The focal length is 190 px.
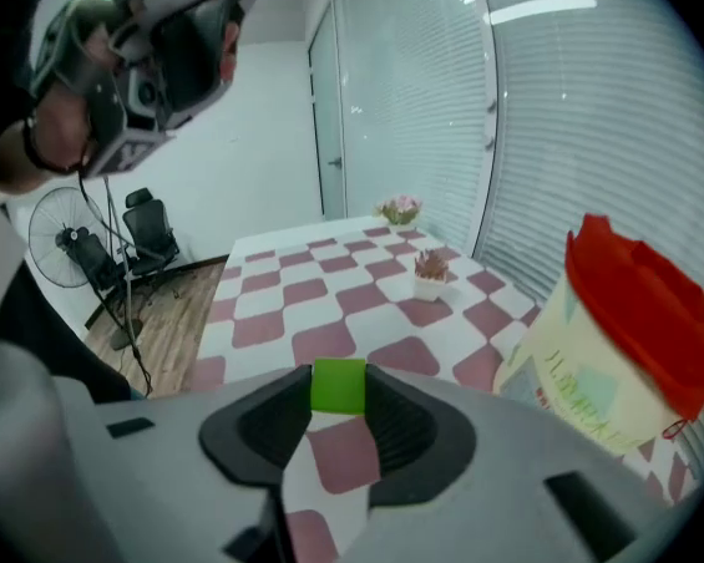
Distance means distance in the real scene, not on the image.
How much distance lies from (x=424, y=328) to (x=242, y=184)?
2.48 meters

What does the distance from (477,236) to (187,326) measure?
6.906 ft

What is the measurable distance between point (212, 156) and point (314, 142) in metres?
1.22

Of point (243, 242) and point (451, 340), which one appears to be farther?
point (243, 242)

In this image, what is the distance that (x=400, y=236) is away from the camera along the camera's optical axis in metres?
0.57

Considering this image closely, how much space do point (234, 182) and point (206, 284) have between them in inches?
50.71

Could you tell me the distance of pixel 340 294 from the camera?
13.60 inches

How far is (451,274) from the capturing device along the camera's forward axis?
15.40 inches

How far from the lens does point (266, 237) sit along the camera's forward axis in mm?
607

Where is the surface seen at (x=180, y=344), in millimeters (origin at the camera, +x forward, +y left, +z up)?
(1165, 1412, -540)

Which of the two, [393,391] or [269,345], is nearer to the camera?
[393,391]

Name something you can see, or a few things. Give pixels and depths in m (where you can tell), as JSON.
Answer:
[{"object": "fan", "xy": [70, 260]}, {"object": "container", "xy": [634, 324]}, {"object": "green toy block", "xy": [339, 385], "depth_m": 0.104}]

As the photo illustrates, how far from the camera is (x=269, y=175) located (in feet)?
6.35

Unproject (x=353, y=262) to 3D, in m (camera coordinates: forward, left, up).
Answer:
(0.444, -0.003, 0.046)

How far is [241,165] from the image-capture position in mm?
1759

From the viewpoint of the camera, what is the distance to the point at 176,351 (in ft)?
3.60

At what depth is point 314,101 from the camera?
5.075 feet

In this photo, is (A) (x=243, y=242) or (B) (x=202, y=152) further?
(B) (x=202, y=152)
